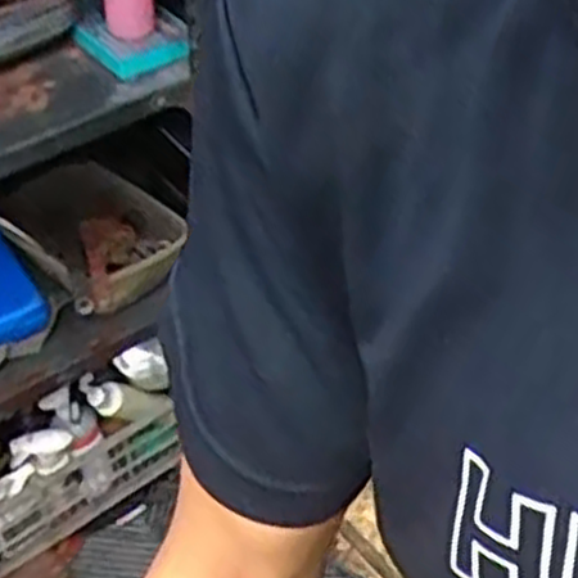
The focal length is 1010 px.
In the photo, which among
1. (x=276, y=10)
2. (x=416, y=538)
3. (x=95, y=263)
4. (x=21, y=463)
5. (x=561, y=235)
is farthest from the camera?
(x=21, y=463)

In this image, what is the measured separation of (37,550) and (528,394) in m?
1.315

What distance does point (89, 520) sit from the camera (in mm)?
1469

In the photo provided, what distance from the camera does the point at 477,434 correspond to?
24.7cm

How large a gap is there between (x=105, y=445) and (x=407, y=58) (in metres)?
1.241

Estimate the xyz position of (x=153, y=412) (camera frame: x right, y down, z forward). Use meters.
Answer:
(-0.196, 0.179, 1.464)

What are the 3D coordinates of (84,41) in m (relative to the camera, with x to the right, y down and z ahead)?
(-0.222, -0.267, 1.097)

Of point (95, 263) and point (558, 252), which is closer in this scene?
point (558, 252)

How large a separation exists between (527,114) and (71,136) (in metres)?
0.845

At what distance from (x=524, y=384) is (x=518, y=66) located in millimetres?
71

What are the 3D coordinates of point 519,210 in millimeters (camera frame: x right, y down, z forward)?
(51, -17, 224)

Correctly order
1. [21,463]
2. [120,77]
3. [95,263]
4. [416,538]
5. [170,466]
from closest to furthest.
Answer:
[416,538]
[120,77]
[95,263]
[21,463]
[170,466]

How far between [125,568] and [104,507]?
9.4 cm

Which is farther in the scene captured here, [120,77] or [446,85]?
[120,77]

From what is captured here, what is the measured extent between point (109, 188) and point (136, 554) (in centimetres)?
54.3

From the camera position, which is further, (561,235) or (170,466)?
(170,466)

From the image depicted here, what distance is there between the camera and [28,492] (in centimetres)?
136.9

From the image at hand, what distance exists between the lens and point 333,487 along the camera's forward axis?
1.185 feet

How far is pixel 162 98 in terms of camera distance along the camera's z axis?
3.615 ft

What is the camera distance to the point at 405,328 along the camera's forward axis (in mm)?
258

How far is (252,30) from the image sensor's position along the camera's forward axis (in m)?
0.274

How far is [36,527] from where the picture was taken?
4.622 ft

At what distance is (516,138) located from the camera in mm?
223
